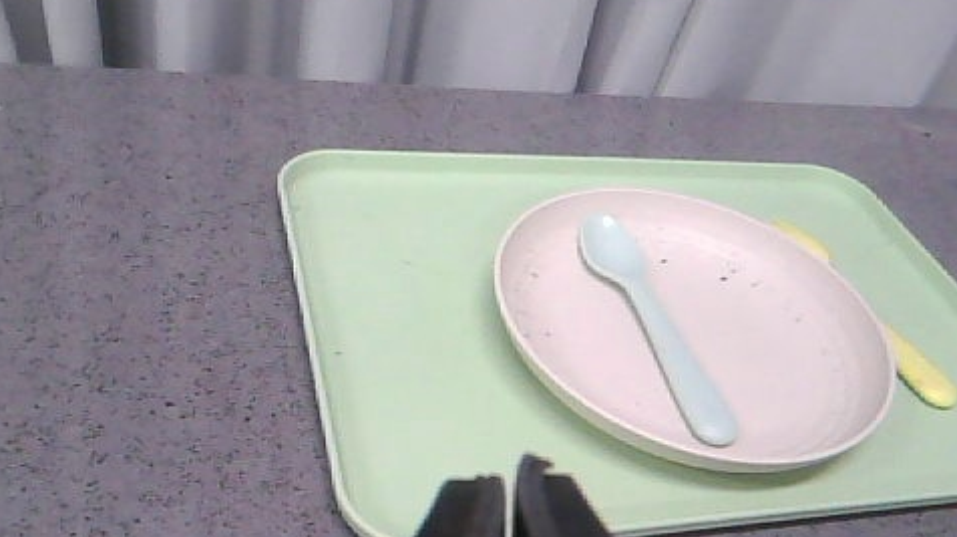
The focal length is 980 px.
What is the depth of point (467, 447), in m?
0.416
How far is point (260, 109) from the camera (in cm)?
59.0
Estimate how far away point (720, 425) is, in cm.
44.3
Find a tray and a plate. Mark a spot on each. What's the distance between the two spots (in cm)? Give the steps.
Tray: pixel (429, 395), depth ≈ 43.5 cm
Plate: pixel (795, 350), depth ≈ 50.7 cm
Offset in the image plane ≈ 18.3 cm
Depth offset = 50.7 - 43.5 = 7.2 cm
Distance = √(offset in the image plane² + depth offset²) = √(18.3² + 7.2²) = 19.7 cm
